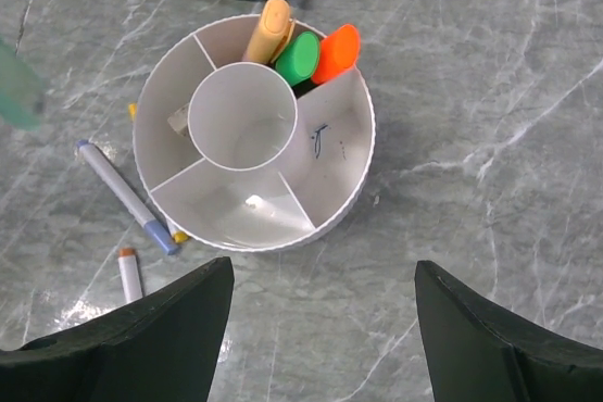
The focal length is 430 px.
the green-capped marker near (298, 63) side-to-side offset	Left: 1.7 cm
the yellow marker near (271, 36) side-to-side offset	Left: 3.0 cm
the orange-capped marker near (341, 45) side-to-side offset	Right: 0.7 cm
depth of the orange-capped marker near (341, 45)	23.8 cm
